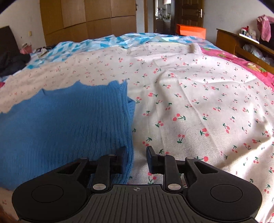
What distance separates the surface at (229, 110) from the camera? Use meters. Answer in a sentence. The depth of the surface at (229, 110) is 0.18 m.
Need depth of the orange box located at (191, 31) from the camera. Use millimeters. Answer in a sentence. From where the picture was taken, the orange box located at (191, 31) is about 837 mm away.
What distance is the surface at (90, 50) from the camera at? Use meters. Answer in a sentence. The distance from the camera to the surface at (90, 50) is 0.53 m.
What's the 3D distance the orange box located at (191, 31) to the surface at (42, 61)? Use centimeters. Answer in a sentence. Measured point to point, the orange box located at (191, 31) and the surface at (42, 61) are 117 cm apart.
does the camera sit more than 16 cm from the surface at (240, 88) Yes
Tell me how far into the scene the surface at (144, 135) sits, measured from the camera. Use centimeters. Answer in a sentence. The surface at (144, 135) appears at a camera distance of 17 cm.
